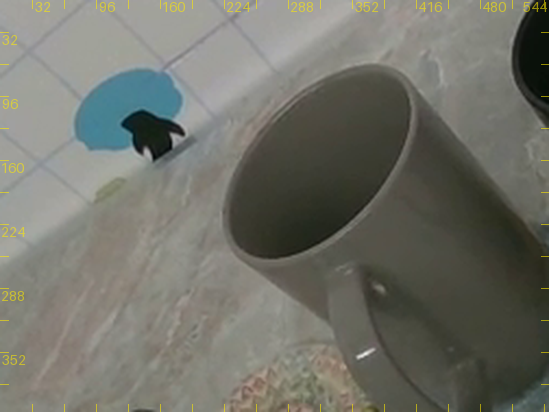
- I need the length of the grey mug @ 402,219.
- 135 mm
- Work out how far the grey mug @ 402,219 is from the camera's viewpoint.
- 256 mm
